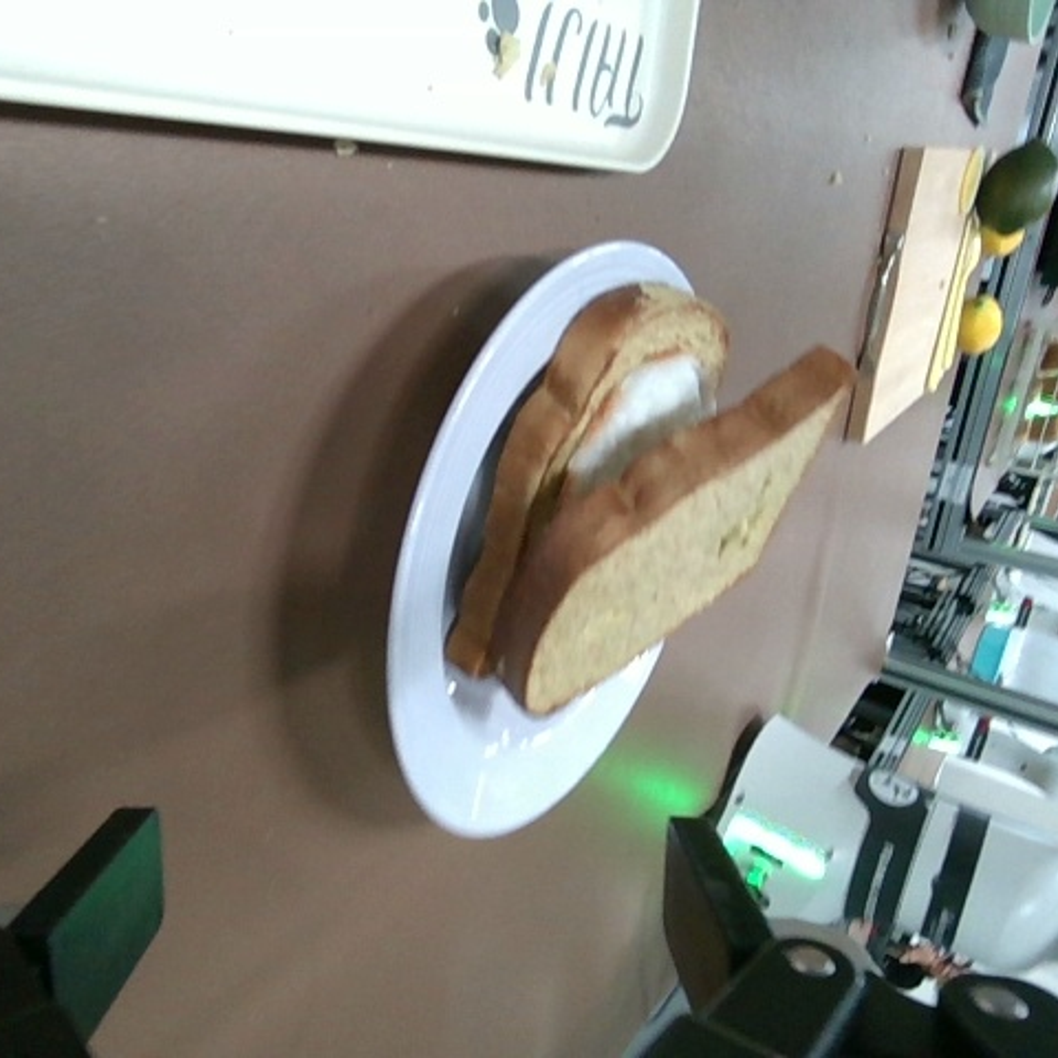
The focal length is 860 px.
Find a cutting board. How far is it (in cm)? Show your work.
Position in the image: (926, 208)
Opposite edges: (893, 420), (946, 148)
Apparent size = √((946 - 893)² + (420 - 148)²) = 277 px
True size ≈ 23.7 cm
Distance from the camera = focal length × true size / apparent size = 860 × 23.7 / 277 = 73.6 cm
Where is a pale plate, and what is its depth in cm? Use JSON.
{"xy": [486, 765], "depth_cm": 31.1}
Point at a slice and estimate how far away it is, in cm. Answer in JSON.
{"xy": [631, 556], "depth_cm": 25.9}
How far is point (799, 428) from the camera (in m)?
0.279
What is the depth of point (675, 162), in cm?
36.4
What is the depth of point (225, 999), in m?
0.269
